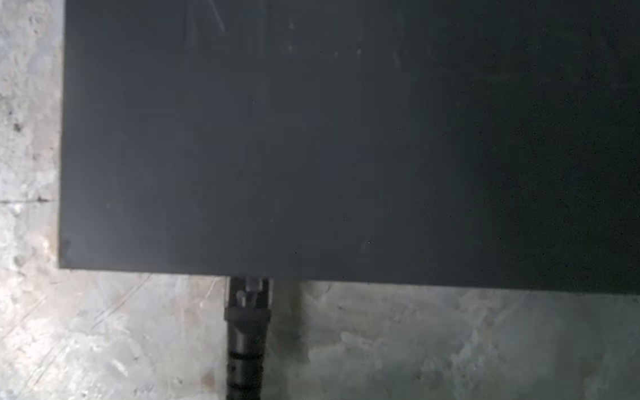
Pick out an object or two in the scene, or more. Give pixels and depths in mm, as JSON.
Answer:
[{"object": "square dark-grey box", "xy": [409, 108], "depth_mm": 89}, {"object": "plug", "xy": [246, 326], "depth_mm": 87}, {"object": "switch port", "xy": [249, 285], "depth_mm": 87}]

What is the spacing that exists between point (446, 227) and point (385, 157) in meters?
0.02

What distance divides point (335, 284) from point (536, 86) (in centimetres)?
6.6

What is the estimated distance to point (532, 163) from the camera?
0.313ft

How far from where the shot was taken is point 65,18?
0.240 feet

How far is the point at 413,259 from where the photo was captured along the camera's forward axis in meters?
0.09

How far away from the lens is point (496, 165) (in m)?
0.09

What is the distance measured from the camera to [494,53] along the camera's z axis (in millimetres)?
93

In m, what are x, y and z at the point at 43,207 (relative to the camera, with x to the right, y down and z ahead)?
(-0.076, 0.002, 0.094)

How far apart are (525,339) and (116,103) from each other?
0.421 ft

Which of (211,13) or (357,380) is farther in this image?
(357,380)

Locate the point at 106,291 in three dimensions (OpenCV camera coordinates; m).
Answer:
(-0.059, 0.024, 0.098)

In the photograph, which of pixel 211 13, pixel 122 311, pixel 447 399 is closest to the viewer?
pixel 211 13

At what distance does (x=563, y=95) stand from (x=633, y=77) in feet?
0.06

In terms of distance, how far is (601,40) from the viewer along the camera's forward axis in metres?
0.10

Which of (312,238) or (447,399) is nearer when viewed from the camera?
(312,238)

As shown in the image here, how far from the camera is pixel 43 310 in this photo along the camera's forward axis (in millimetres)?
95

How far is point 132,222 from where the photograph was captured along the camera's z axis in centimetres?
7.7
